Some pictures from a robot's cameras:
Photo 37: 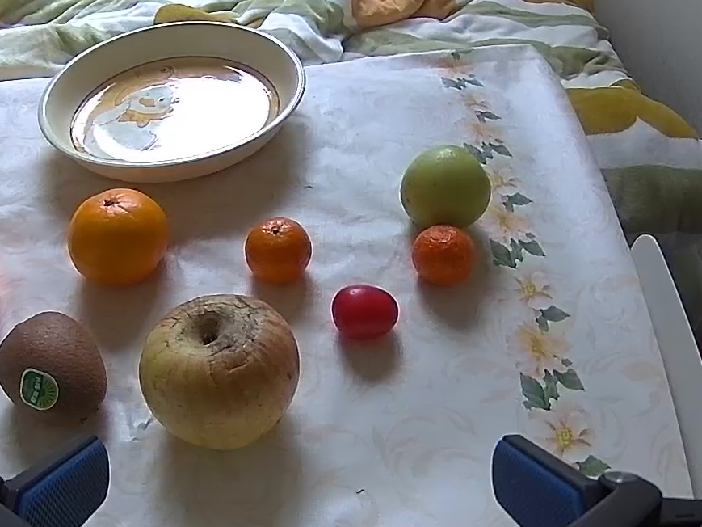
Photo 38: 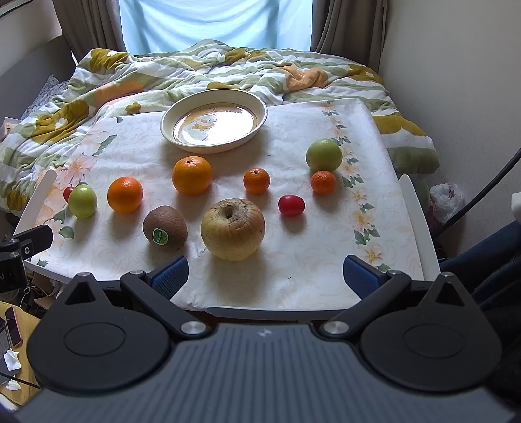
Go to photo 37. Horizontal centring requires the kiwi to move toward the right.
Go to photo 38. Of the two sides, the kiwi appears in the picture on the left.
